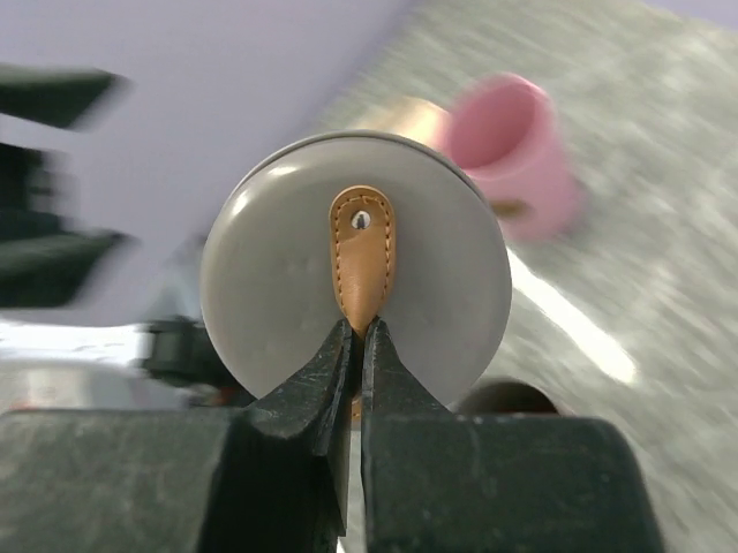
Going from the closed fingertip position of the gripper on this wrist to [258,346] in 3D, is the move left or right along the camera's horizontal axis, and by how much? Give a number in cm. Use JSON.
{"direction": "left", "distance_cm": 3.4}

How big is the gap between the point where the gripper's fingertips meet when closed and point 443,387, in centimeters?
3.9

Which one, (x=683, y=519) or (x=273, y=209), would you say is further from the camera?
(x=683, y=519)

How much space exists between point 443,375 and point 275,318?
0.061 metres

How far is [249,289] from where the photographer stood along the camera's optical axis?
14.4 centimetres

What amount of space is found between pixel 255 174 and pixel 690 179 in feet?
1.600

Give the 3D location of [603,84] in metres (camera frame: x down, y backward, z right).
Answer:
(-0.232, -0.550, 0.277)

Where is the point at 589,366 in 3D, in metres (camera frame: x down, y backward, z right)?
(0.093, -0.451, 0.212)

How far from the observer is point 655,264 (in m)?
0.451

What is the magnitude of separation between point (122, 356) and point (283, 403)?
1.889ft

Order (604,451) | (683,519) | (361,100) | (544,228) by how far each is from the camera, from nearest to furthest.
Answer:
(604,451)
(683,519)
(544,228)
(361,100)

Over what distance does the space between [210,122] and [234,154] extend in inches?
2.84

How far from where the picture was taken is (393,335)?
14.8 cm

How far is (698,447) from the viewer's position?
1.263 ft

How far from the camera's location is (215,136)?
0.758 metres

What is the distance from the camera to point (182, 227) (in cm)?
83.9

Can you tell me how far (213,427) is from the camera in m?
0.033

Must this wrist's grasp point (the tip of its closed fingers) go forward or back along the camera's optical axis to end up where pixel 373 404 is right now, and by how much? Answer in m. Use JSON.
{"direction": "back", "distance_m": 0.070}

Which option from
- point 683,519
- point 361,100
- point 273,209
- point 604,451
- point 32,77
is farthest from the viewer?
point 361,100

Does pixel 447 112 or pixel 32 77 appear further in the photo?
pixel 447 112

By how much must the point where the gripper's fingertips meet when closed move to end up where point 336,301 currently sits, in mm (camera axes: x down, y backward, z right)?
(-10, 4, -8)

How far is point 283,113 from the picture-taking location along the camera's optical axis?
0.790 meters

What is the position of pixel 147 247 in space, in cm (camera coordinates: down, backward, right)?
(-4.9, -82.9, -42.4)

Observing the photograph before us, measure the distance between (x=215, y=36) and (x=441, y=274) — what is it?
0.676 meters

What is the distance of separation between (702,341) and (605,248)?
0.415 feet

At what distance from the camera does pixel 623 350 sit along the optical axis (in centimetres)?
44.0

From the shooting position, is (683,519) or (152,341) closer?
(683,519)
